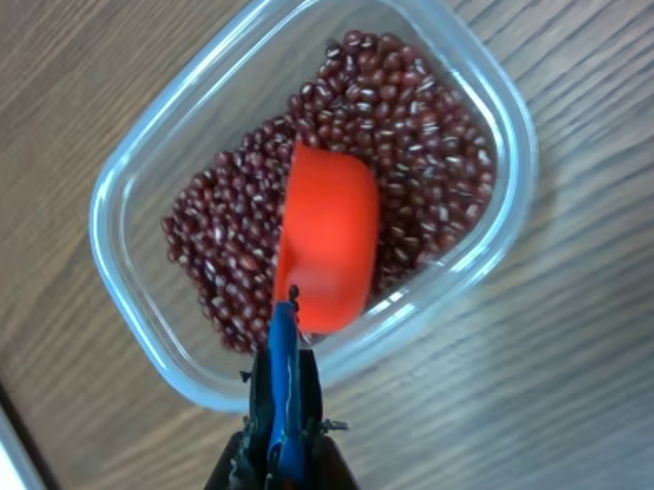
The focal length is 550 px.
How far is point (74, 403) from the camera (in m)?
0.334
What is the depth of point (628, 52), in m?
0.203
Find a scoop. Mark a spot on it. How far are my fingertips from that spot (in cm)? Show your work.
Where the fingertips would meet: pixel (298, 463), depth ≈ 9.5 cm
Scoop: pixel (328, 241), depth ≈ 15.9 cm
Forward = object depth − fingertip depth = 15.9 − 9.5 = 6.4 cm
Right of the fingertips ≈ 0.9 cm
Down from the fingertips ≈ -4.1 cm
Distance = √(forward² + right² + down²) = √(6.4² + 0.9² + (-4.1)²) = 7.7 cm
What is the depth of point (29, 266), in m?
0.339
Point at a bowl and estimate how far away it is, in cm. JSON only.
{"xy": [261, 56], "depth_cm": 19.8}
